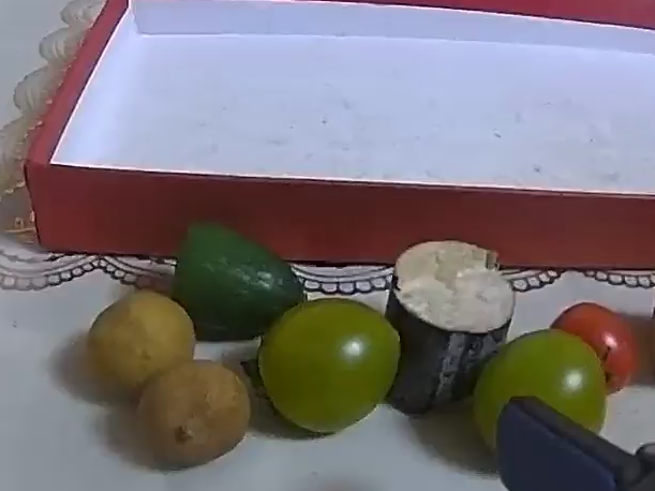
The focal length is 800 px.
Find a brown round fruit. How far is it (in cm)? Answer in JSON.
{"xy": [193, 412], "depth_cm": 17.8}
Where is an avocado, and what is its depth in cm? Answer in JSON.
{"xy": [235, 286], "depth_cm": 21.4}
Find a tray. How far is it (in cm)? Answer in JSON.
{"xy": [348, 117], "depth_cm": 32.6}
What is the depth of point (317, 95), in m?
0.34
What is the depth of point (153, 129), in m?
0.32
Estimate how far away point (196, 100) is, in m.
0.34
